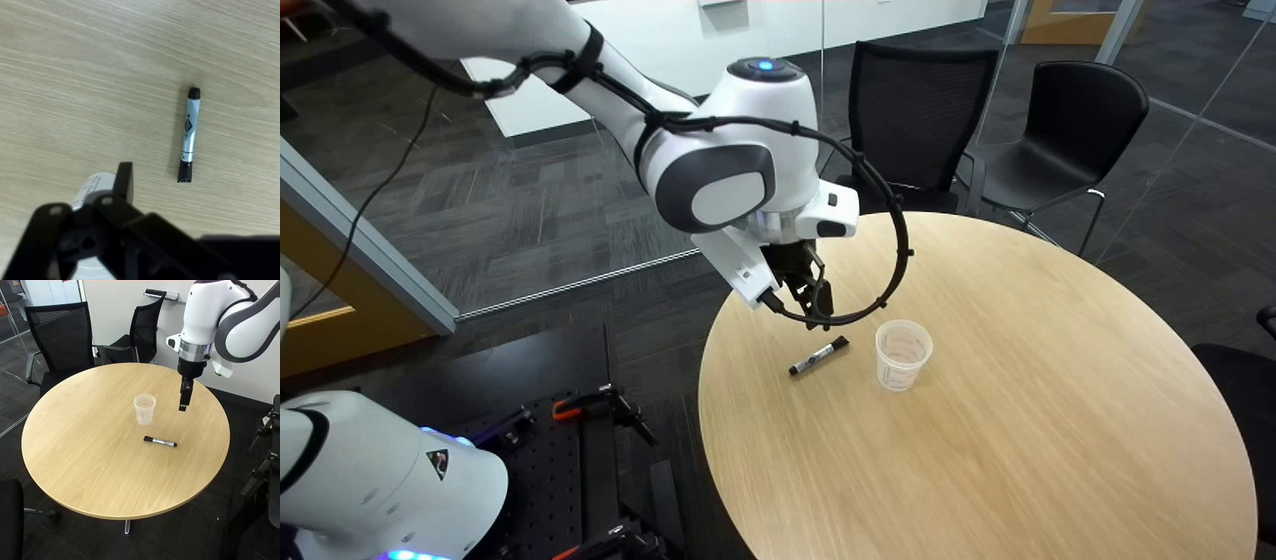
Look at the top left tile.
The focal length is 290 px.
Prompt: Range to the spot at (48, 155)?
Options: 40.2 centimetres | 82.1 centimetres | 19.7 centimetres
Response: 40.2 centimetres

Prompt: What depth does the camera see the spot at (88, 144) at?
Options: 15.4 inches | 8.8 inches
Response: 15.4 inches

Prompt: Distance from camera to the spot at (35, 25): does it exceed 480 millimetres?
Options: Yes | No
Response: No

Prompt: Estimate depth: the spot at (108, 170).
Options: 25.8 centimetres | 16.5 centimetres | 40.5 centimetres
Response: 40.5 centimetres

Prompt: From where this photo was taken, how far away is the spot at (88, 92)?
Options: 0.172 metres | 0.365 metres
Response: 0.365 metres

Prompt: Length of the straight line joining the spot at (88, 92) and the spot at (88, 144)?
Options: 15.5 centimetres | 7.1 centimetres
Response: 7.1 centimetres

